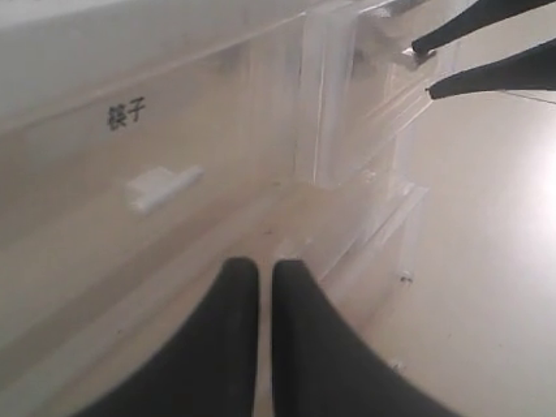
**Report the depth value at the spot at pixel (x=395, y=326). Answer in a sentence.**
The distance between the lens and the spot at pixel (x=395, y=326) is 40.7 centimetres.

**How far off is the spot at pixel (x=379, y=412) from whoever took this picture? Answer in a sentence.**
The spot at pixel (x=379, y=412) appears at a camera distance of 6.6 centimetres.

**Next: the spot at pixel (x=503, y=383) or the spot at pixel (x=350, y=404), which is closer to the camera? Answer in a sentence.**
Between the spot at pixel (x=503, y=383) and the spot at pixel (x=350, y=404), the lens is nearest to the spot at pixel (x=350, y=404).

**distance from camera to the spot at pixel (x=461, y=232)? Answer in a sentence.**
The camera's distance to the spot at pixel (x=461, y=232) comes out to 50.3 centimetres.

**How far away does the spot at pixel (x=546, y=235) sit from the point where this was shot? Answer in a sentence.**
The distance between the lens and the spot at pixel (x=546, y=235) is 50.3 centimetres.

